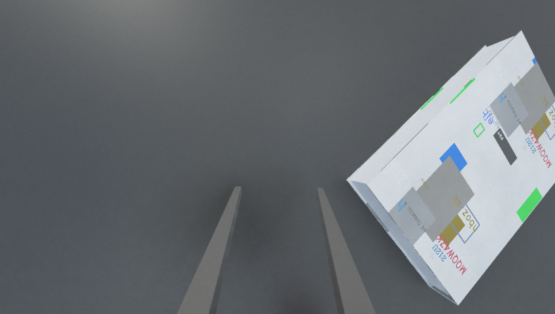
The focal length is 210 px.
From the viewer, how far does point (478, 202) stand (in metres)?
0.155

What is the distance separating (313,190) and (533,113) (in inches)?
7.37

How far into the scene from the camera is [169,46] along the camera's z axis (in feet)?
0.412

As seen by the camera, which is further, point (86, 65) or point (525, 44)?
point (525, 44)

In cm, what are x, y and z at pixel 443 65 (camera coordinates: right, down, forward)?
(13.8, -7.6, 17.4)

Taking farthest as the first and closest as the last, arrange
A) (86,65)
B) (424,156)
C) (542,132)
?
(542,132)
(424,156)
(86,65)

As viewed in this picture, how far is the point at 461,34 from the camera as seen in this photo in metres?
0.178

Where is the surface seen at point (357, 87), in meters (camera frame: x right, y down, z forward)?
(0.059, -0.052, 0.156)

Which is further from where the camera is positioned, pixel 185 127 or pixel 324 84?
pixel 324 84

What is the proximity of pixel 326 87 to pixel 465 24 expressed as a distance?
14.3 centimetres

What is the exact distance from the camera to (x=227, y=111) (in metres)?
0.134

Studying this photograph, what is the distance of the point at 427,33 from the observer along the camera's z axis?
0.169 m

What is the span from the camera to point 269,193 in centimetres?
14.2

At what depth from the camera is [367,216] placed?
0.528 feet

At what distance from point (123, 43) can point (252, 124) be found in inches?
3.39

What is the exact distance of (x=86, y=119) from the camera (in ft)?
0.382

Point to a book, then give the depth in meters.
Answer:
(466, 167), 0.151 meters

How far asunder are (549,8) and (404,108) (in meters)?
0.197
